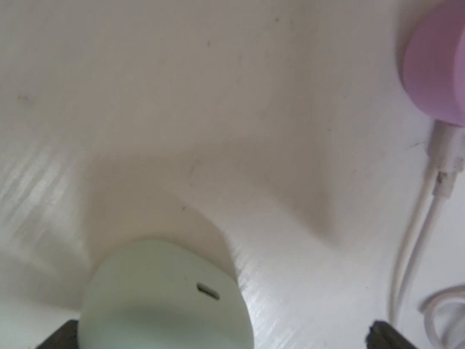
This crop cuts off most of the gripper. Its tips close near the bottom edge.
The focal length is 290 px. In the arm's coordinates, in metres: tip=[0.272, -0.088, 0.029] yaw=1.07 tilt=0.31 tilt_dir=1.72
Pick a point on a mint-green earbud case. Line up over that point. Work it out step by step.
Mint-green earbud case: at (164, 327)
Spot straight below the gripper: (227, 335)
Error right in the picture ~ -0.020 m
Error up in the picture ~ 0.014 m
Picture right, in the arm's axes = (cos(yaw), sin(yaw)) = (cos(1.07), sin(1.07)) = (0.480, 0.877)
Picture up, in the arm's axes = (-sin(yaw), cos(yaw)) = (-0.877, 0.480)
Move = error right * picture right + error up * picture up = -0.020 * (0.480, 0.877) + 0.014 * (-0.877, 0.480) = (-0.022, -0.011) m
Target = tip + move = (0.272, -0.088) + (-0.022, -0.011) = (0.250, -0.099) m
Distance to move = sqrt((-0.022)**2 + (-0.011)**2) = 0.025 m
Lined up already (within 0.02 m)? 0.025 >= 0.02, so no
